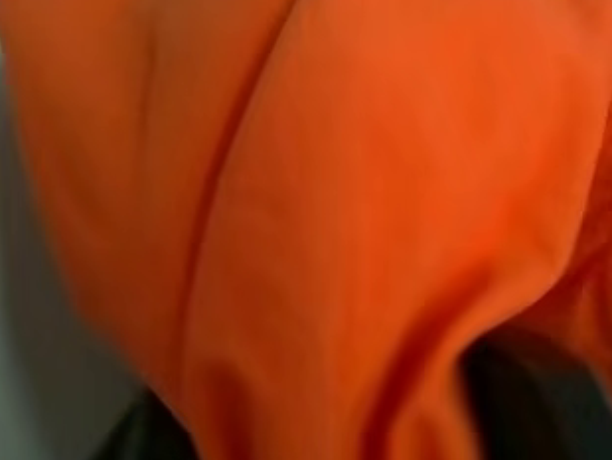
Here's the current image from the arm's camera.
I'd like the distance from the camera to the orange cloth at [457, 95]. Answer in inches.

3.1

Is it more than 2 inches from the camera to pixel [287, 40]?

yes

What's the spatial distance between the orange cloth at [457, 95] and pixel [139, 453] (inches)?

1.8

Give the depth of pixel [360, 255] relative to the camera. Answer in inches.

2.7

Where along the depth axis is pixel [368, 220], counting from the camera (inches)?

2.7

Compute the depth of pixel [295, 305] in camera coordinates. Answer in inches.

2.6

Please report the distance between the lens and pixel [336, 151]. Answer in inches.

2.7

